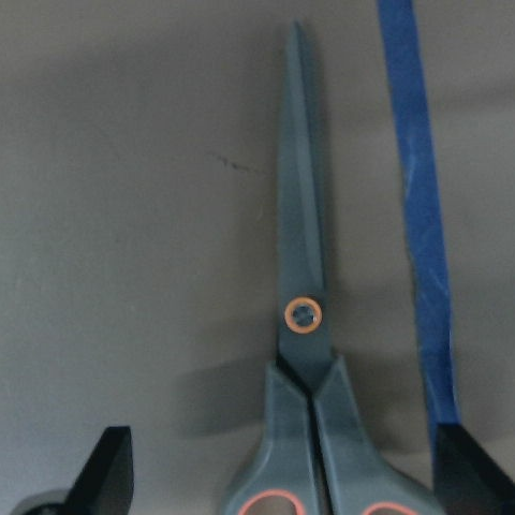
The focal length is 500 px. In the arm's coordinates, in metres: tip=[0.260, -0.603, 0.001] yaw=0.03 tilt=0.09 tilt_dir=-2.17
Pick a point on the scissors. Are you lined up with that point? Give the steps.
Scissors: at (318, 460)
Spot straight below the gripper: (279, 437)
Gap right in the image ≈ 0.012 m
Gap up in the image ≈ -0.005 m
Image right, in the arm's axes = (cos(yaw), sin(yaw)) = (cos(0.03), sin(0.03)) = (1.000, 0.030)
Image up, in the arm's axes = (-sin(yaw), cos(yaw)) = (-0.030, 1.000)
Move = gap right * image right + gap up * image up = 0.012 * (1.000, 0.030) + (-0.005) * (-0.030, 1.000) = (0.012, -0.005) m
Target = tip + move = (0.260, -0.603) + (0.012, -0.005) = (0.272, -0.608) m
Distance to move = sqrt(0.012^2 + (-0.005)^2) = 0.013 m
Lined up (within 0.02 m)? 0.013 < 0.02, so yes
